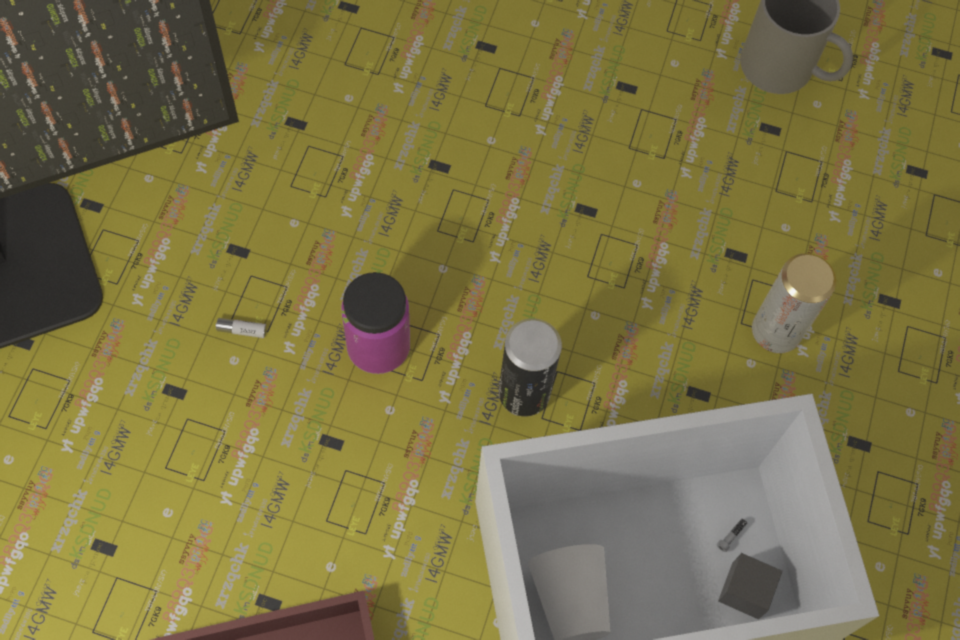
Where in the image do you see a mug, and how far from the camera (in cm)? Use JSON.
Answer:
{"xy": [788, 52], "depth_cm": 142.3}

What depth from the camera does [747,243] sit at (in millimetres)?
1413

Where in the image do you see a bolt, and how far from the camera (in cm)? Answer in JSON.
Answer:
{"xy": [731, 536], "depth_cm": 126.5}

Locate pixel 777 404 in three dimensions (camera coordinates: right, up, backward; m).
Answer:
(0.265, -0.075, -1.155)

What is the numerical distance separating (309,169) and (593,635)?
59.2cm

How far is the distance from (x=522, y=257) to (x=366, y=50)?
0.318m

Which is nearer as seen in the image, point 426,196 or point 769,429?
point 769,429

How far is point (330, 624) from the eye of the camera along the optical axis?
122.7cm

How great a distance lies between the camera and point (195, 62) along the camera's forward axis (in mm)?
1180

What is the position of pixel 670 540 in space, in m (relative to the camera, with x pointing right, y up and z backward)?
(0.187, -0.216, -1.272)

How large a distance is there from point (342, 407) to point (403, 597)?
0.668 feet

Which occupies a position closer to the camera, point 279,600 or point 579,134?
point 279,600

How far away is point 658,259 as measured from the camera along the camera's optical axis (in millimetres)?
1401

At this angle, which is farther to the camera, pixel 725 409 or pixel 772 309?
pixel 772 309

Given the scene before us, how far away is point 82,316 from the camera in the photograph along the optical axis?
1.340 metres

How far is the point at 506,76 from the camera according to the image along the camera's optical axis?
4.890ft

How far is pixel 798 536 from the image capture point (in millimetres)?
1215

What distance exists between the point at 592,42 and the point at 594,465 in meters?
0.558

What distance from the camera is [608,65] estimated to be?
150.2cm
